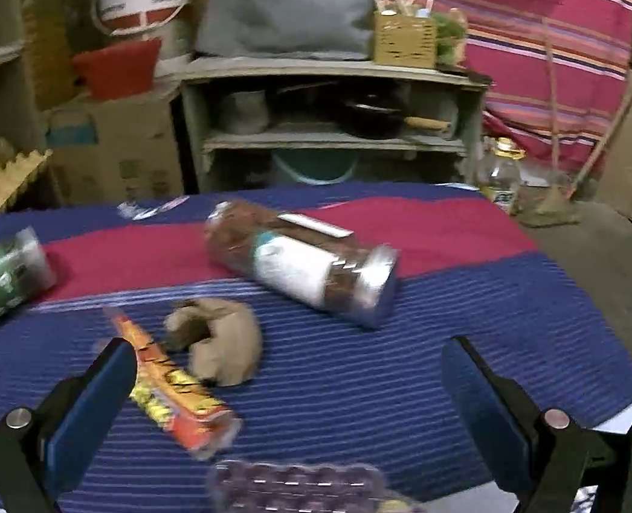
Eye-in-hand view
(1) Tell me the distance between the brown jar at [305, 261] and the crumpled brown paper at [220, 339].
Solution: About 7.6 centimeters.
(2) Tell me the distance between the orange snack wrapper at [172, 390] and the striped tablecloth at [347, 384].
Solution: About 10.5 centimeters.
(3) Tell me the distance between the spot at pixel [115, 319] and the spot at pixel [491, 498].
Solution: About 25.0 centimeters.
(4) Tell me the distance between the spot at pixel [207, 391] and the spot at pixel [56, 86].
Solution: About 93.4 centimeters.
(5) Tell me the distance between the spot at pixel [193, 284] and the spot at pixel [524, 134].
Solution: About 143.2 centimeters.
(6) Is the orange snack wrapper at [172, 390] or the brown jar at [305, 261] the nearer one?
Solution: The orange snack wrapper.
